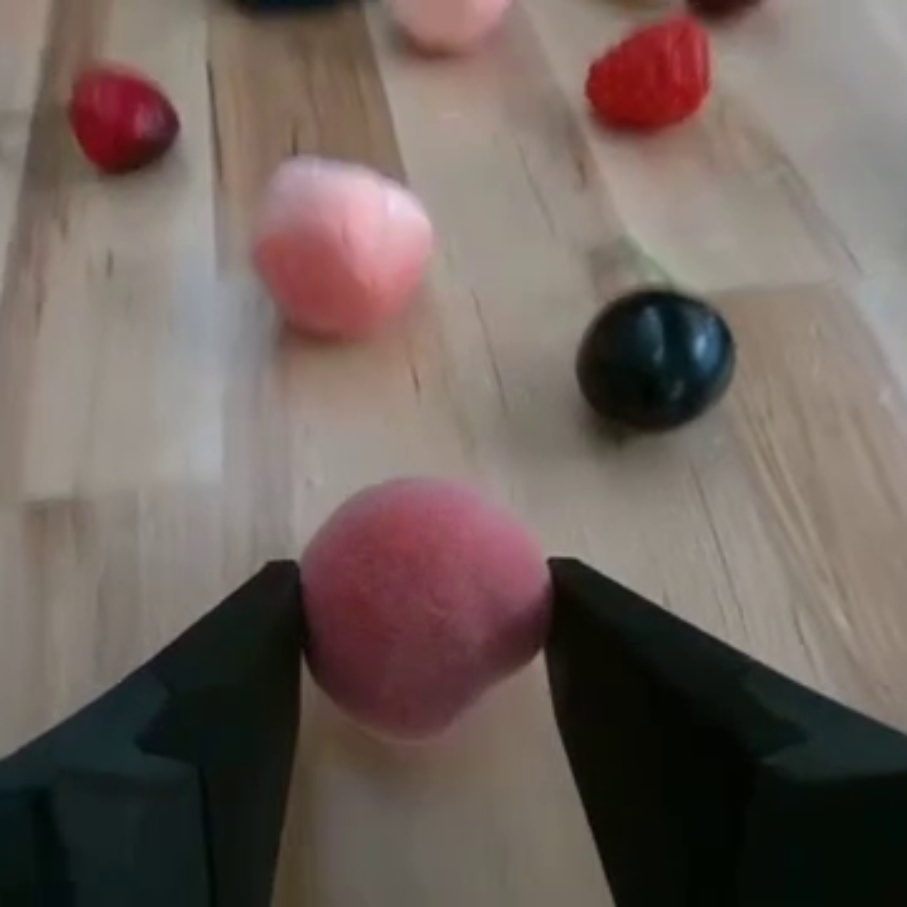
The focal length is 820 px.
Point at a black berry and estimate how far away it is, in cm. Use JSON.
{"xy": [656, 356], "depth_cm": 13.2}
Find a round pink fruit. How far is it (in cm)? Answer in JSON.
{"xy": [422, 600], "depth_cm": 9.8}
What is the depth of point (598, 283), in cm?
16.7
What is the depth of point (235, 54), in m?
0.217
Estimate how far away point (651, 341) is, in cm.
13.2
